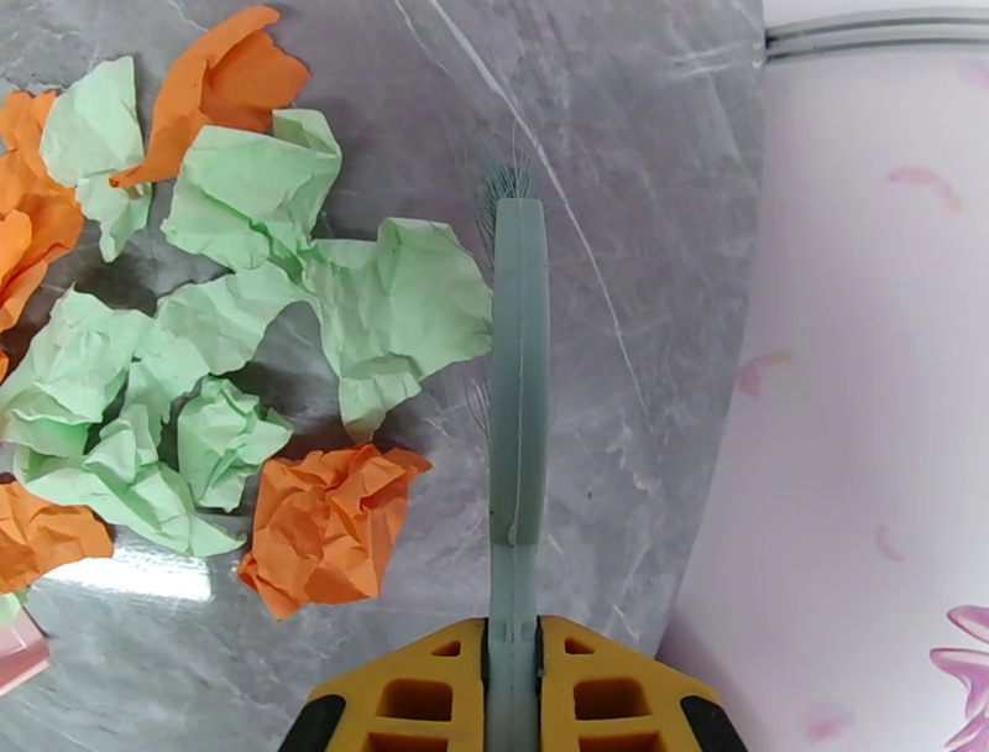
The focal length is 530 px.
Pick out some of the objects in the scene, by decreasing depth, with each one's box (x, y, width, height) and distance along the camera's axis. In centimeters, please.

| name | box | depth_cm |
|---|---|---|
| pink plastic object | [660, 49, 329, 703] | 33.3 |
| light green crumpled paper | [303, 219, 189, 223] | 21.1 |
| orange crumpled paper | [239, 445, 192, 175] | 19.0 |
| light green crumpled paper | [177, 377, 115, 135] | 16.7 |
| light green crumpled paper | [126, 265, 172, 158] | 16.4 |
| light green crumpled paper | [162, 110, 179, 161] | 15.5 |
| orange crumpled paper | [110, 5, 200, 182] | 15.2 |
| light green crumpled paper | [14, 407, 230, 150] | 13.8 |

